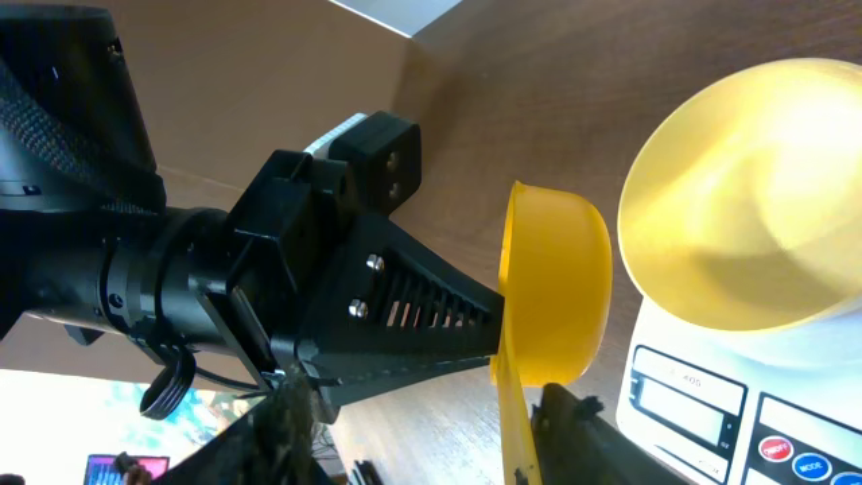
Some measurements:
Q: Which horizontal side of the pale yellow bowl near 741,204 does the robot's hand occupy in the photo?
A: Left
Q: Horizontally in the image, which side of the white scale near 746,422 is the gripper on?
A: Left
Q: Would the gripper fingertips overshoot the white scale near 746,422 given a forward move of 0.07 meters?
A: No
